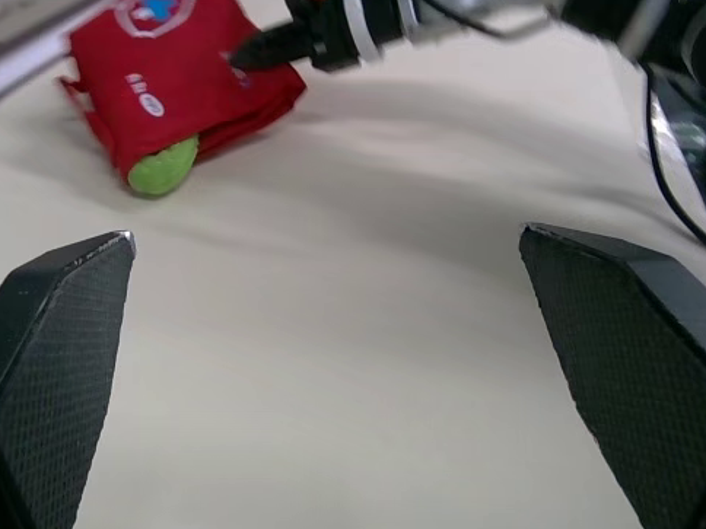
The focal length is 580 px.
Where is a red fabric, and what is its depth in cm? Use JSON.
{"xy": [161, 85], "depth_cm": 41.6}
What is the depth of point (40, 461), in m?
0.064
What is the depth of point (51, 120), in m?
0.502
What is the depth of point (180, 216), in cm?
37.6
